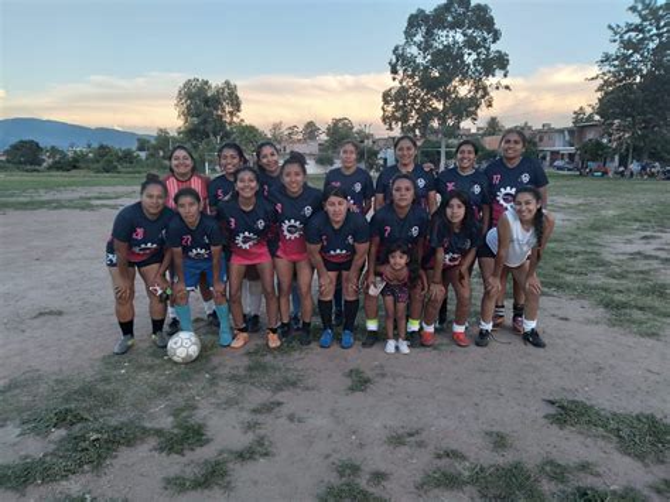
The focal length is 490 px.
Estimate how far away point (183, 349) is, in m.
4.250
